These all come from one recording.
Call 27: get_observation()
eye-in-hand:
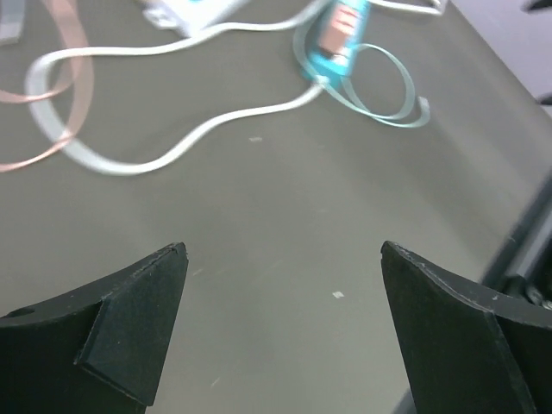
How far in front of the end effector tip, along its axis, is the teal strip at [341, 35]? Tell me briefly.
325 millimetres along the approach axis.
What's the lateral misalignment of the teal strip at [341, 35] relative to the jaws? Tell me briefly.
About 67 millimetres to the right, I think.
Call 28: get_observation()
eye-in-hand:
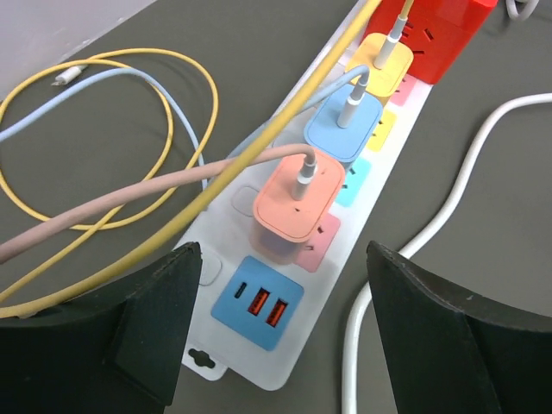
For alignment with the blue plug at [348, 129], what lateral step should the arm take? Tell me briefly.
I'd say 29 millimetres to the right.
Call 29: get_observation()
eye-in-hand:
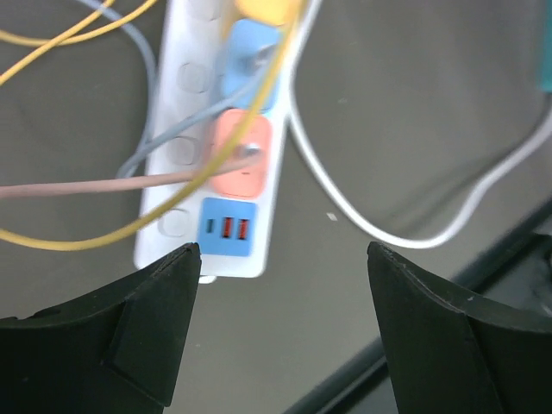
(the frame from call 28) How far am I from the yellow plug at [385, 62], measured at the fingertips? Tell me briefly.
Close to 105 millimetres.
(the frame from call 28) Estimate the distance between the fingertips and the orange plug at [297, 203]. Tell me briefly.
roughly 25 millimetres
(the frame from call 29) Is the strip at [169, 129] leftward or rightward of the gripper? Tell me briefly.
Hmm, left.
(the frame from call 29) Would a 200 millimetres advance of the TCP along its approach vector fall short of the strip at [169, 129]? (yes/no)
No
